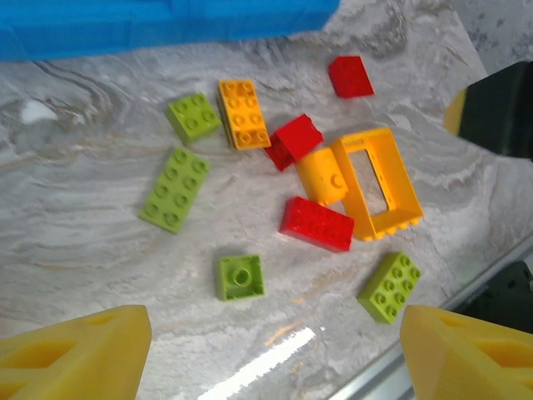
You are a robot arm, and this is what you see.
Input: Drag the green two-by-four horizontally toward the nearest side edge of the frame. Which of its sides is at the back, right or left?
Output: right
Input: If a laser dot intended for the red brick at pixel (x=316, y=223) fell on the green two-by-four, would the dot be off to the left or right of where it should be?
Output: left
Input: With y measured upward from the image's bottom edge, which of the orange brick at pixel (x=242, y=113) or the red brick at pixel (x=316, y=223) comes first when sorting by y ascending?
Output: the red brick
